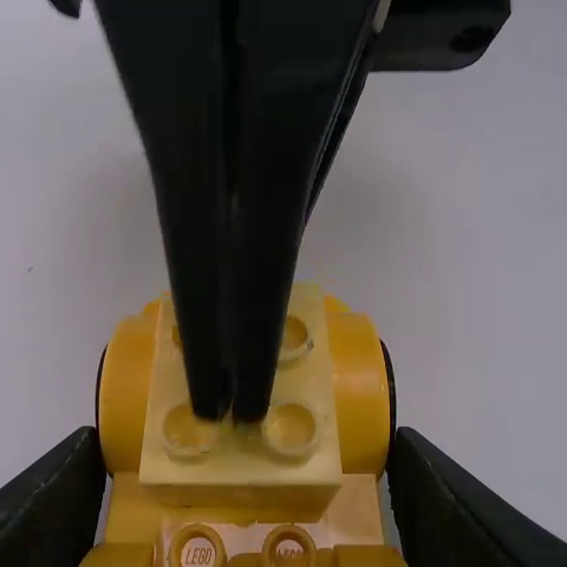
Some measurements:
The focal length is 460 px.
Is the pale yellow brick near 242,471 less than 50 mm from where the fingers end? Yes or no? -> yes
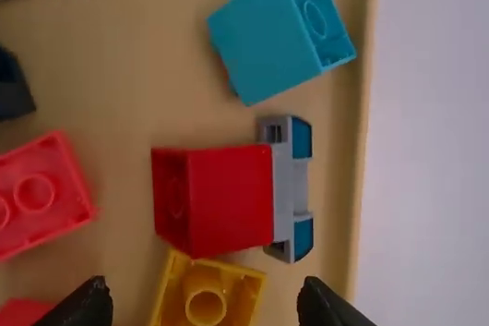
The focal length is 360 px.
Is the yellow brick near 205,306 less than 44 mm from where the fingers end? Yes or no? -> yes
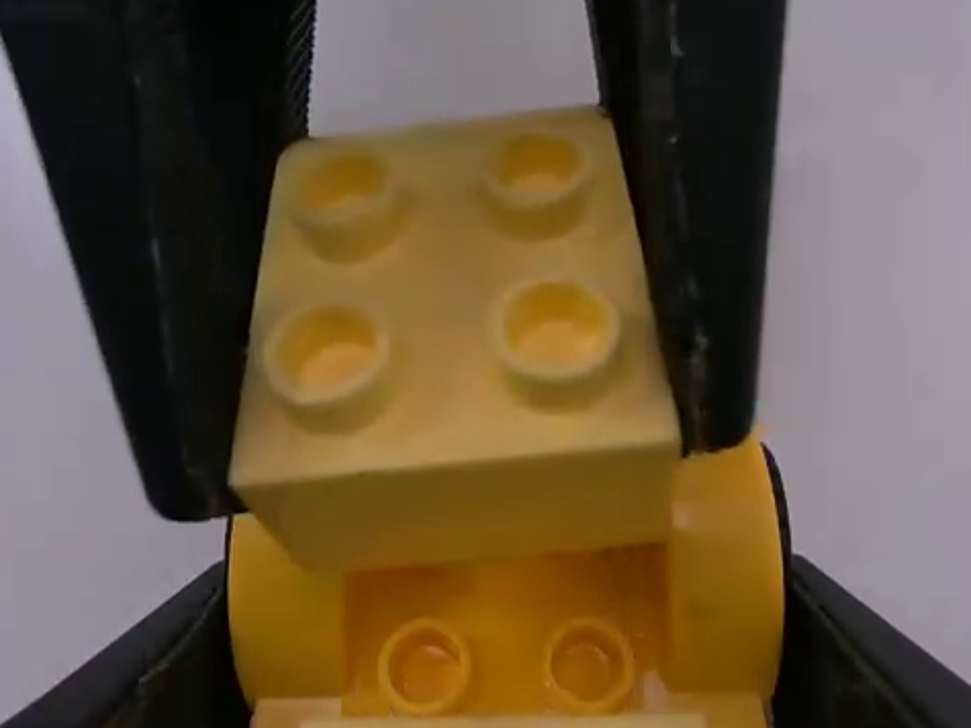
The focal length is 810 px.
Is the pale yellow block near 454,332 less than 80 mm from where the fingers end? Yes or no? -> yes
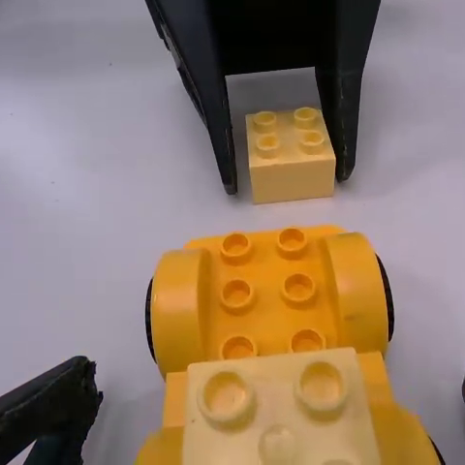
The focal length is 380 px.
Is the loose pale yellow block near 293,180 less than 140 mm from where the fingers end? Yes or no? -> yes
